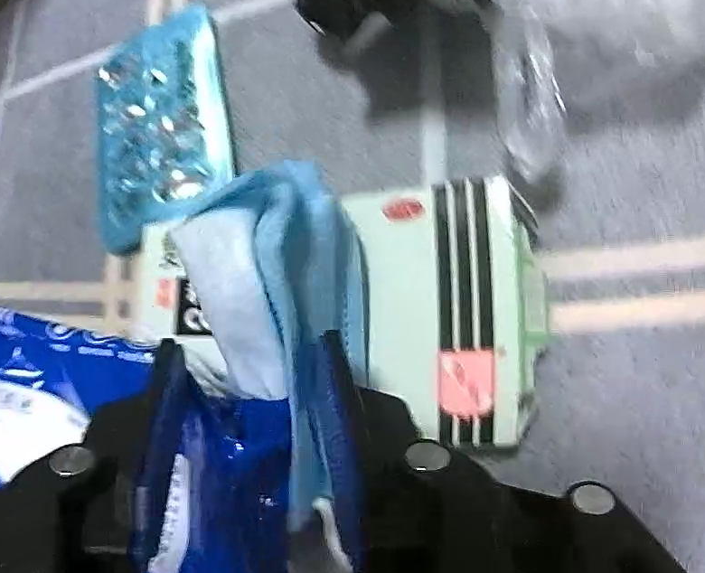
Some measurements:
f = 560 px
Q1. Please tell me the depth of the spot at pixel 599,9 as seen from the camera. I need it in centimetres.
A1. 11.7 cm

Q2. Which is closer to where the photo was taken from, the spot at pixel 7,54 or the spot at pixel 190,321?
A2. the spot at pixel 190,321

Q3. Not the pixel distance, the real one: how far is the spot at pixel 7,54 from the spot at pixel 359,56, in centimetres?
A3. 23.6 cm

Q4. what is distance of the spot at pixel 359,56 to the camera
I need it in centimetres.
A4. 18.8 cm

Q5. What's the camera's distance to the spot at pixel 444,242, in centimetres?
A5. 14.9 cm

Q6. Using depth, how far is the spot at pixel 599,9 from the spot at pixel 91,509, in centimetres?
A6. 14.9 cm

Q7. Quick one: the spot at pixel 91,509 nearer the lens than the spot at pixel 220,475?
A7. yes

